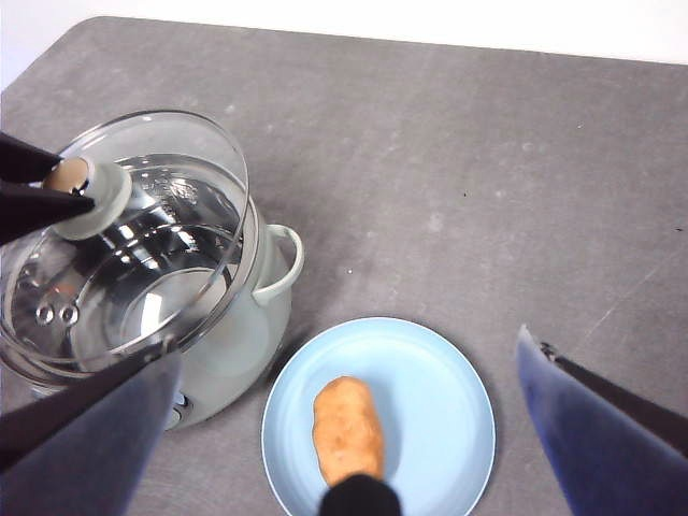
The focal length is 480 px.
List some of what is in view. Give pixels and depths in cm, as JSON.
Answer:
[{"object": "potato", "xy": [348, 428], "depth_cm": 38.8}]

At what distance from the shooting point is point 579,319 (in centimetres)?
46.9

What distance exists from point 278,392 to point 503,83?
19.98 inches

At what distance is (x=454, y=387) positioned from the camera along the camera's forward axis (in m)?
0.44

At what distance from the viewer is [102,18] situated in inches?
36.38

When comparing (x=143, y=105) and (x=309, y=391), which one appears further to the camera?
(x=143, y=105)

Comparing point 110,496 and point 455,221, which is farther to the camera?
point 455,221

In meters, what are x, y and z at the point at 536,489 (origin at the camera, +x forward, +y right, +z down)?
(0.397, 0.150, 0.190)

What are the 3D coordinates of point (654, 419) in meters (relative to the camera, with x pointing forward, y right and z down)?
(0.089, 0.055, 0.030)

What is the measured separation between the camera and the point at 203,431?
1.512 feet

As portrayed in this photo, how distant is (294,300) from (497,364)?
0.22m

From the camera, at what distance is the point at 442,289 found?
509 millimetres

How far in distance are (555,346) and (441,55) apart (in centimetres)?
47.2

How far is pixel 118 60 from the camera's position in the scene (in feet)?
2.73

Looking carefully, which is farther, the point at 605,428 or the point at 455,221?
the point at 455,221

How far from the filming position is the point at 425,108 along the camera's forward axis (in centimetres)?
66.6

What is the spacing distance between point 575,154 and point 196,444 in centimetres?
52.5

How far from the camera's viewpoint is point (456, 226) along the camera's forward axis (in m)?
0.55
